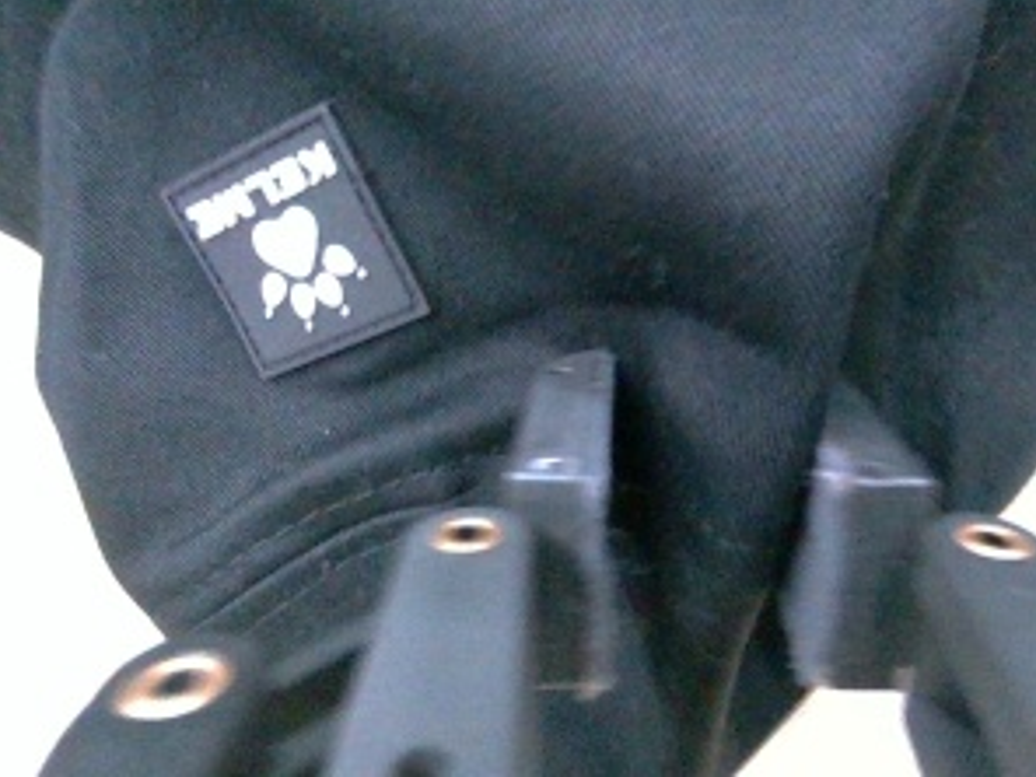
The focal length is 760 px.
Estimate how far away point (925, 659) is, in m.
0.07
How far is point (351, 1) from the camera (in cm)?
8.7
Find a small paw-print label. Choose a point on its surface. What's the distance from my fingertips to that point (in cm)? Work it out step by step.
Where the fingertips would meet: pixel (667, 400), depth ≈ 11.2 cm
Small paw-print label: pixel (278, 211), depth ≈ 10.3 cm
Forward = object depth - fingertip depth = 10.3 - 11.2 = -0.9 cm
Right of the fingertips ≈ -5.3 cm
Down from the fingertips ≈ -2.6 cm
Straight-line distance = √(forward² + right² + down²) = √((-0.9)² + (-5.3)² + (-2.6)²) = 6.0 cm
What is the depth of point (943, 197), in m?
0.10
